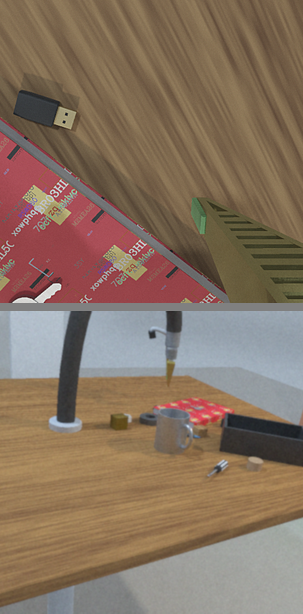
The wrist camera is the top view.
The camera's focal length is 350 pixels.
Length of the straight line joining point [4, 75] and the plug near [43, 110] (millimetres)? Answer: ~34 mm.
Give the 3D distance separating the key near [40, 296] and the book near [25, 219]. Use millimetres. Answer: ~58 mm.
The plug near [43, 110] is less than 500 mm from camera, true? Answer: Yep.
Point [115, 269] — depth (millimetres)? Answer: ~238 mm.
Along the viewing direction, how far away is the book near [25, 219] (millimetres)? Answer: ~220 mm.
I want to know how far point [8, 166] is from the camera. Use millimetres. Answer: ~209 mm.
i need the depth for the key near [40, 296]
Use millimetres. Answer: ~235 mm.
